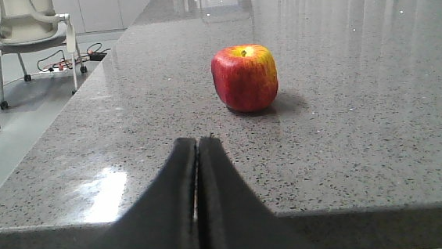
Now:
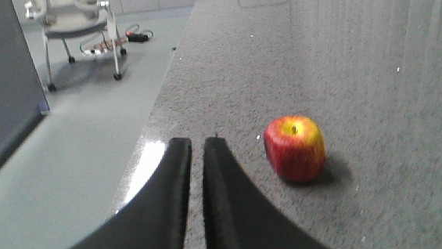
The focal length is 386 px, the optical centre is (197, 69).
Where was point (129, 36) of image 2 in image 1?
[90, 54]
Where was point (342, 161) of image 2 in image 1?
[297, 95]
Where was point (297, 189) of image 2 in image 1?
[248, 118]
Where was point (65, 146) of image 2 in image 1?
[13, 161]
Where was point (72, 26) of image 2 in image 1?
[28, 38]
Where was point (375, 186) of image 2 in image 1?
[333, 111]
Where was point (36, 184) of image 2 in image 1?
out of view
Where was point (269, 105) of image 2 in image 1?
hidden
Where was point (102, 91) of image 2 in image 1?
[58, 106]
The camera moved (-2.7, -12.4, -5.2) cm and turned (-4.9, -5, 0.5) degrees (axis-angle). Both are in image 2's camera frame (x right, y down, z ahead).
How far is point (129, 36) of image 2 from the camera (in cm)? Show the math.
Same point in image 1: (90, 54)
Lens distortion: small
Without the rotation = (90, 54) rotated by (4.9, 5, -0.5) degrees = (125, 22)
Disparity in y = 22 − 36 = -14 px
Pixels from centre = 22 − 69 = -47 px
Depth = (focal length × move down − pixels from centre × move ahead) ÷ disparity = (386 × (-12.4) − (-47) × (-5.2)) ÷ (-14) = (-4786.4 − 244.4) ÷ (-14) = -5030.8 ÷ (-14) = 359.3 cm
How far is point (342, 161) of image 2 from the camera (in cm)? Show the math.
Same point in image 1: (297, 95)
Lens distortion: small
Without the rotation = (297, 95) rotated by (4.9, 5, -0.5) degrees = (334, 61)
Disparity in y = 61 − 161 = -100 px
Pixels from centre = 61 − 69 = -8 px
Depth = (focal length × move down − pixels from centre × move ahead) ÷ disparity = (386 × (-12.4) − (-8) × (-5.2)) ÷ (-100) = (-4786.4 − 41.6) ÷ (-100) = -4828 ÷ (-100) = 48.3 cm
